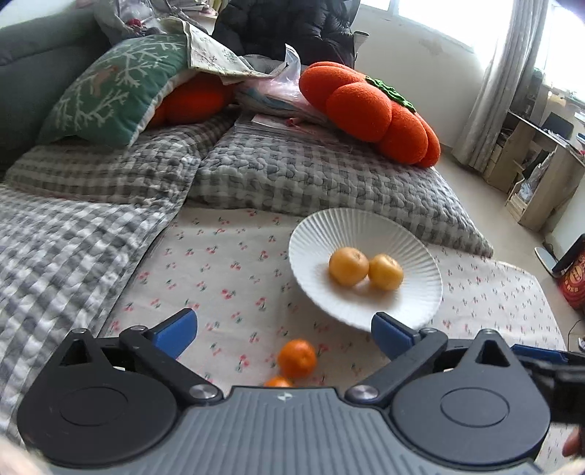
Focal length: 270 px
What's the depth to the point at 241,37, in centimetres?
85.4 centimetres
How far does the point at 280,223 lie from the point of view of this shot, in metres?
0.425 metres
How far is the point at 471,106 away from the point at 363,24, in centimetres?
115.3 centimetres
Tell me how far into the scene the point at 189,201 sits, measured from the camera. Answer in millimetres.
435 millimetres
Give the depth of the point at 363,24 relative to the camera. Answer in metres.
1.522 metres
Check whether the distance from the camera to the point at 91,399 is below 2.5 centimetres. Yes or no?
no
